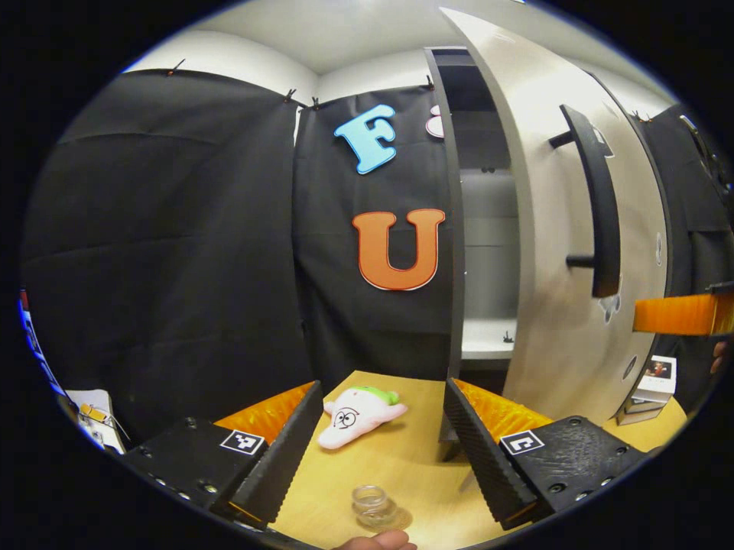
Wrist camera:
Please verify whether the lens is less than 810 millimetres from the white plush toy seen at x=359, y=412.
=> yes
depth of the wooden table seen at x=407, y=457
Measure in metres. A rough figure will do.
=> The depth is 0.38 metres.
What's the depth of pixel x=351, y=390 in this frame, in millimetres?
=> The depth is 531 millimetres.
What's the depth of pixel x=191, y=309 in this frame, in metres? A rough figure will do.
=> The depth is 0.61 metres.
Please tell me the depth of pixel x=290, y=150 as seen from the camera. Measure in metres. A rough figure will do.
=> Around 0.82 metres.
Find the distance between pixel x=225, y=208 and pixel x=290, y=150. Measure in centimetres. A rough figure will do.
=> Looks like 38 centimetres.
